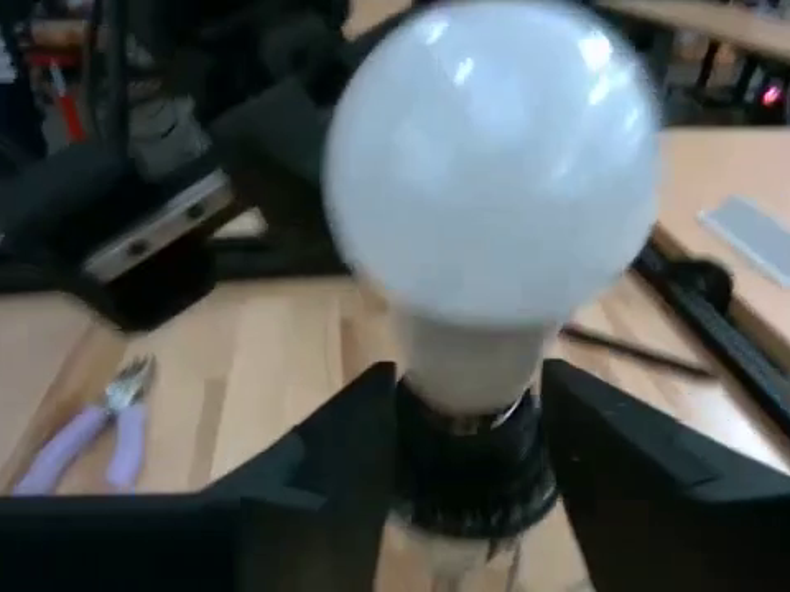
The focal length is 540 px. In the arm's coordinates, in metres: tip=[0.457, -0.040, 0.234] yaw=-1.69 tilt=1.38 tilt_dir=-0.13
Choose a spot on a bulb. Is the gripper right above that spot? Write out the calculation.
Bulb: at (491, 150)
Going straight down, the gripper lands at: (485, 383)
Offset right in the image ≈ -0.006 m
Offset up in the image ≈ -0.012 m (measured in the arm's xy plane; from this camera angle, the point appears above the landing spot)
Image right, in the arm's axes = (cos(yaw), sin(yaw)) = (cos(-1.69), sin(-1.69)) = (-0.119, -0.993)
Image up, in the arm's axes = (-sin(yaw), cos(yaw)) = (0.993, -0.119)
Move = offset right * image right + offset up * image up = -0.006 * (-0.119, -0.993) + (-0.012) * (0.993, -0.119) = (-0.011, 0.007) m
New position = tip + move = (0.457, -0.040) + (-0.011, 0.007) = (0.446, -0.033) m
Distance to move = sqrt((-0.011)^2 + 0.007^2) = 0.013 m
Lined up (within 0.02 m)? 0.013 < 0.02, so yes
